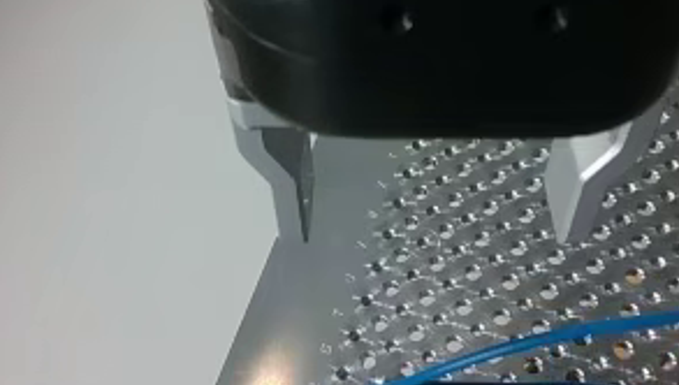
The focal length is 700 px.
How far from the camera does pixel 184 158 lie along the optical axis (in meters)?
0.44

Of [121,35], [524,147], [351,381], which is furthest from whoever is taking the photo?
[121,35]

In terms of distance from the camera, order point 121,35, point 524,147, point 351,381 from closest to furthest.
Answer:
point 351,381 < point 524,147 < point 121,35

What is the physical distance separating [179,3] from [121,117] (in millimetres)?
103

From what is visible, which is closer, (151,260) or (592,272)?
(592,272)

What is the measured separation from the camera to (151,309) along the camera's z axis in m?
0.40

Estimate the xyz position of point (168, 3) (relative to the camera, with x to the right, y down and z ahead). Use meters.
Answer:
(-0.123, -0.136, 0.517)

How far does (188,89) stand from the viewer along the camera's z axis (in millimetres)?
472

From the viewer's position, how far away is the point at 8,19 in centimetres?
53.3

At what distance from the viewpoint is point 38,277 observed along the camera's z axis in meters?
0.42

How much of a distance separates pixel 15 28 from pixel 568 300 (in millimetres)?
428

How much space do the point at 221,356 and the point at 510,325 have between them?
0.497 feet

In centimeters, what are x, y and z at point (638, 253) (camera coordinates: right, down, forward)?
(15.7, 3.2, 36.2)

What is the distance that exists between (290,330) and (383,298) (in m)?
0.05

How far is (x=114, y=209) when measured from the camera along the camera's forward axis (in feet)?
1.42

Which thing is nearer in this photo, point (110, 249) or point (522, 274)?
point (522, 274)

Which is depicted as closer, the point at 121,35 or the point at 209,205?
the point at 209,205

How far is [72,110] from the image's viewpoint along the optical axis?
0.48 metres

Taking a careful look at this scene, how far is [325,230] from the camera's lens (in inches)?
15.68

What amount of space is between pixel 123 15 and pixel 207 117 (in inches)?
4.79

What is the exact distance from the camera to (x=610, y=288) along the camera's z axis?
1.175 feet

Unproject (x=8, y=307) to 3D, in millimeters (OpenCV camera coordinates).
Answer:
(-186, 65, 410)
